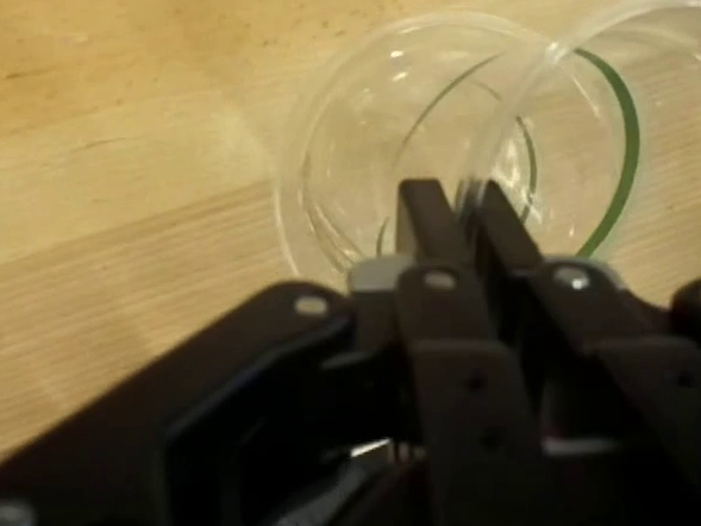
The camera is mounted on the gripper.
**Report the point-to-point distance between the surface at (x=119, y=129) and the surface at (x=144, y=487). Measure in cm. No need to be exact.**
24

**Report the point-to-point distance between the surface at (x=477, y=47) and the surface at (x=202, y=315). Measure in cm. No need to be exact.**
14

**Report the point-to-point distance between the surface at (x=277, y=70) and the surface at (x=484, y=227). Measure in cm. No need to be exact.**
18

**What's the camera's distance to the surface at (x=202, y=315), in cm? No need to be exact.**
33

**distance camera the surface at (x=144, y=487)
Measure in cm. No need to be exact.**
9

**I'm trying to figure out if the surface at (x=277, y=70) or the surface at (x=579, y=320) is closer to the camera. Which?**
surface at (x=579, y=320)

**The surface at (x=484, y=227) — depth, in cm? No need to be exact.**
15

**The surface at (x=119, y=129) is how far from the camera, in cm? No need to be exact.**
31

